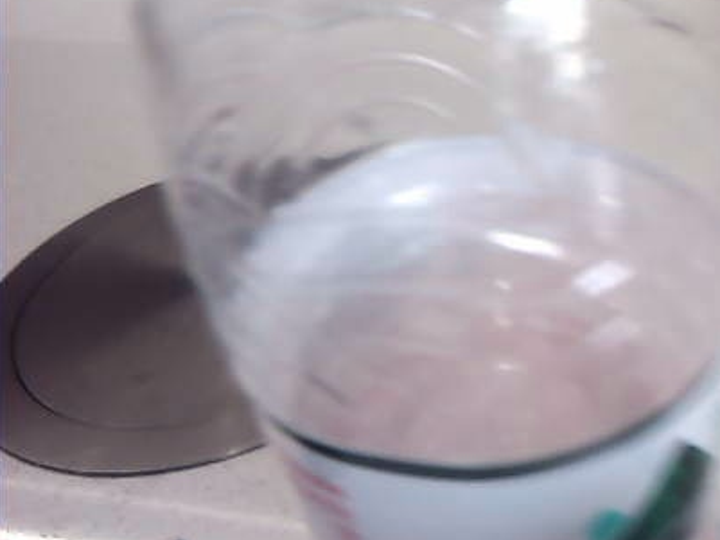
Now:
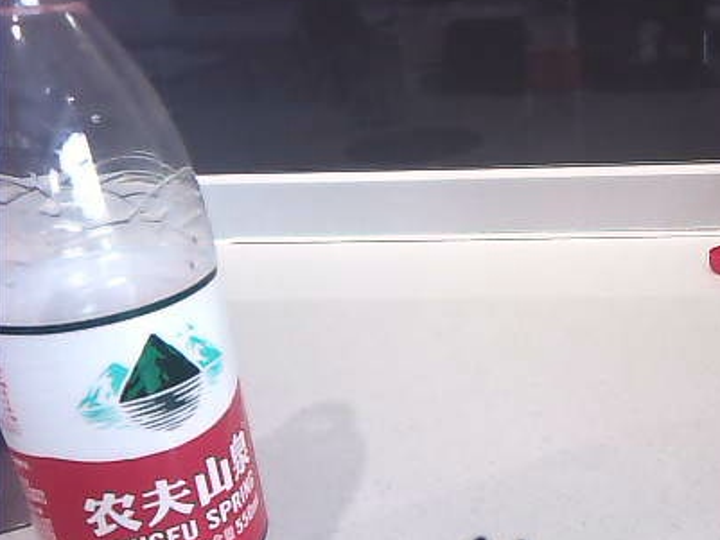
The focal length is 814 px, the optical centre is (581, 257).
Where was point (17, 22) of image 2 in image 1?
out of view
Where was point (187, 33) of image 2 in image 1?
out of view
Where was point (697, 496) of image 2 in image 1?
out of view
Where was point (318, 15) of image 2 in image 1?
out of view
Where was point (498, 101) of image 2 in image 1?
out of view
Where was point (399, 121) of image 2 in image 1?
out of view
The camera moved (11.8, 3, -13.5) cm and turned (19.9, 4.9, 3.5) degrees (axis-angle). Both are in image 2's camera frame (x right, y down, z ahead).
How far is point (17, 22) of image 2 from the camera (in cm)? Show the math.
Match in image 1: out of view, so can't triangulate
Depth ≈ 19.7 cm
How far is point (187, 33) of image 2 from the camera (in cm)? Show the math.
Match in image 1: out of view, so can't triangulate
Depth ≈ 65.2 cm
